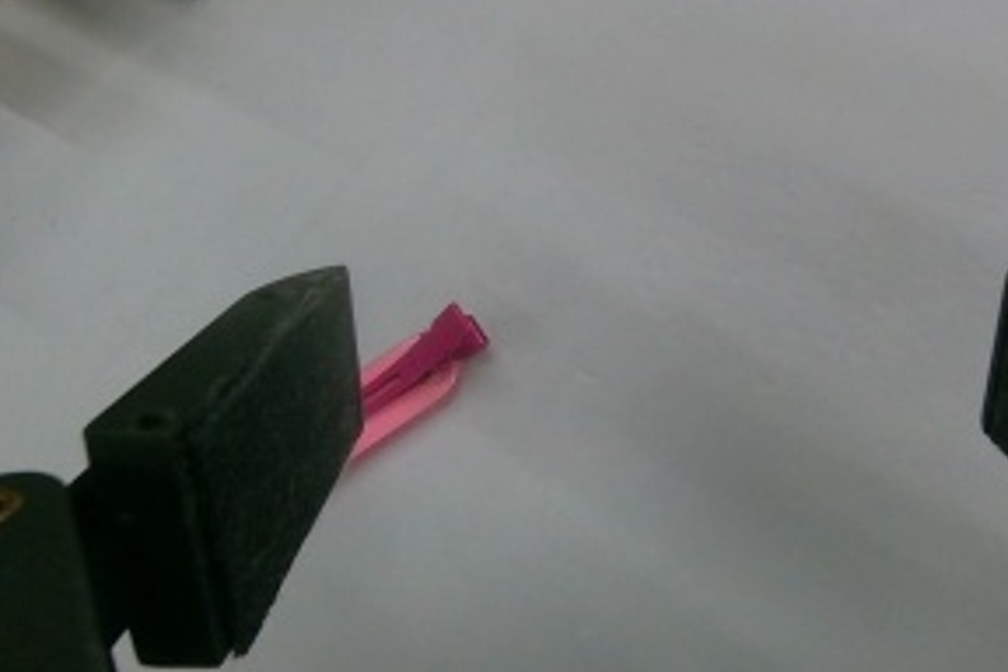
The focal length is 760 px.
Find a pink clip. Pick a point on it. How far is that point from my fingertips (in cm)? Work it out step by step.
Where the fingertips would meet: at (671, 306), depth ~ 11.2 cm
Pink clip: at (407, 379), depth ~ 14.5 cm
Ahead = object depth - fingertip depth = 14.5 - 11.2 = 3.3 cm
Right of the fingertips ~ -4.8 cm
Down from the fingertips ~ 1.6 cm
Total distance = sqrt(ahead**2 + right**2 + down**2) = sqrt(3.3**2 + (-4.8)**2 + 1.6**2) = 6.0 cm
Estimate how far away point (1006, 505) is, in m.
0.136
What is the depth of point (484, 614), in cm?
13.3
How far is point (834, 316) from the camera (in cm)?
15.3
